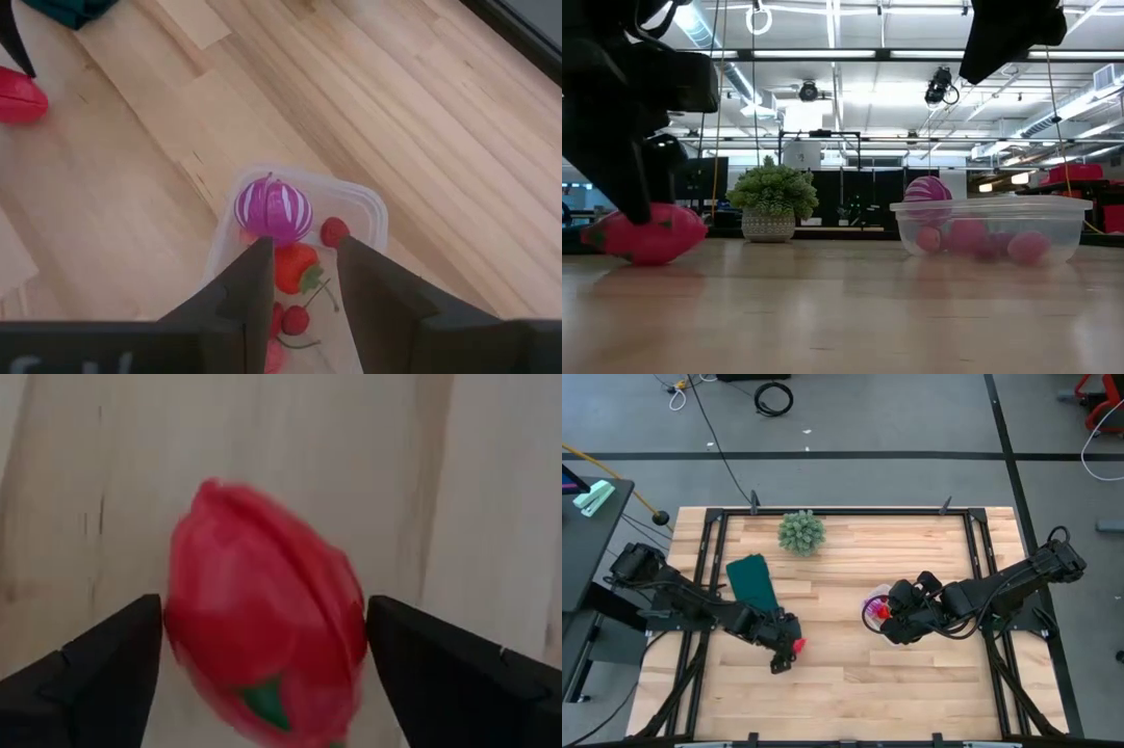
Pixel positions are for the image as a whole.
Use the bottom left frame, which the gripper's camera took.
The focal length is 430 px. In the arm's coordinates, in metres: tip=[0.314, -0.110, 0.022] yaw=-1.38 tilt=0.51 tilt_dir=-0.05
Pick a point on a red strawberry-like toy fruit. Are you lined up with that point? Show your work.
Red strawberry-like toy fruit: at (264, 640)
Going straight down, the gripper lands at: (265, 619)
Error right in the picture ≈ -0.004 m
Error up in the picture ≈ -0.004 m
Picture right, in the arm's axes = (cos(yaw), sin(yaw)) = (cos(-1.38), sin(-1.38)) = (0.190, -0.982)
Picture up, in the arm's axes = (-sin(yaw), cos(yaw)) = (0.982, 0.190)
Move = error right × picture right + error up × picture up = -0.004 × (0.190, -0.982) + (-0.004) × (0.982, 0.190) = (-0.005, 0.003) m
Goal = tip + move = (0.314, -0.110) + (-0.005, 0.003) = (0.309, -0.107) m
Distance to move = √((-0.005)² + 0.003²) = 0.006 m
Lined up (within 0.02 m)? 0.006 < 0.02, so yes
